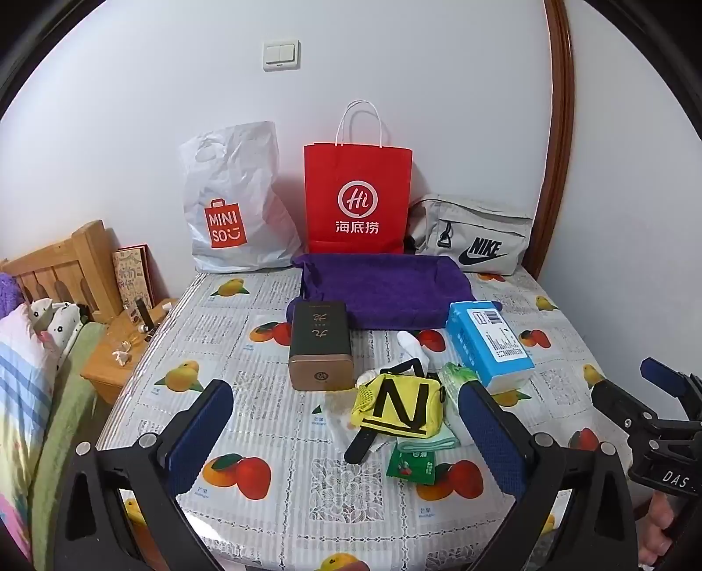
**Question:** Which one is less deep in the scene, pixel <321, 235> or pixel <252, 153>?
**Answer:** pixel <252, 153>

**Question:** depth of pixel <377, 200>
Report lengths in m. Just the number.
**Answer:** 0.551

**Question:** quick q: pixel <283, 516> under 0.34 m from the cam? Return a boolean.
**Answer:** true

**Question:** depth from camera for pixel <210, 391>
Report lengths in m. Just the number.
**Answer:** 0.090

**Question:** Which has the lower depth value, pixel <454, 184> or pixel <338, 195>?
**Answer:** pixel <338, 195>

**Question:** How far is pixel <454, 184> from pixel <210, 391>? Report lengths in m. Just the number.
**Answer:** 0.753

